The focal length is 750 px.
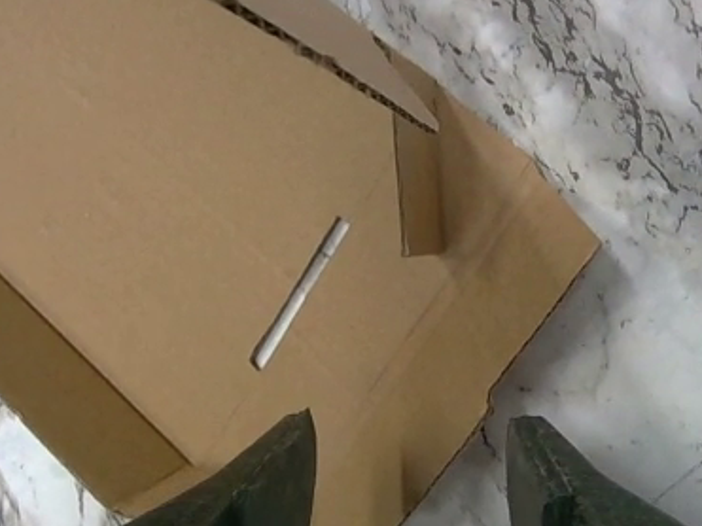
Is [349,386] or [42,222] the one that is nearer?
[349,386]

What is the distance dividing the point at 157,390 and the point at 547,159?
13.4cm

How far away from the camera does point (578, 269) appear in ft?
0.505

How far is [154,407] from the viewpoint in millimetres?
228

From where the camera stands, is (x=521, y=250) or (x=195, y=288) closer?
(x=521, y=250)

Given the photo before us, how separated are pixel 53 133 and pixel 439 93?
0.130m

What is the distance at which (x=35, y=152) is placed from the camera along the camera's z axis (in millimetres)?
249

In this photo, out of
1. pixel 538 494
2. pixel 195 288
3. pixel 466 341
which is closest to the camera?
pixel 538 494

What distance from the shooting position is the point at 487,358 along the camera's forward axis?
0.538 ft

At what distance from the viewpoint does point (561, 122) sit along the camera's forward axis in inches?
6.30

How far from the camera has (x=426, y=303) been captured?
0.571 ft

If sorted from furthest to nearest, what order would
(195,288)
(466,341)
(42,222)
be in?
(42,222)
(195,288)
(466,341)

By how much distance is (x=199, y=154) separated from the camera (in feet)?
0.700

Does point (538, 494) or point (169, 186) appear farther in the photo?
point (169, 186)

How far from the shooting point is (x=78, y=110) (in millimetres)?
238

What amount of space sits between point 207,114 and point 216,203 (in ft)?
0.078

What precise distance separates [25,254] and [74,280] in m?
0.023

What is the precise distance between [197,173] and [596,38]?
0.367ft

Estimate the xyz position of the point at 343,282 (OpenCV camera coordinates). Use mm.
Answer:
(-1, 5, 188)

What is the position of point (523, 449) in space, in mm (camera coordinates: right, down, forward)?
(30, 33, 127)

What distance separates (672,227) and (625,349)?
0.027 metres

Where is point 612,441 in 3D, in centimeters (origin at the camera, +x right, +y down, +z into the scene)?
(5.6, 3.8, 15.2)

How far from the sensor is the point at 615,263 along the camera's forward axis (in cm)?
15.3
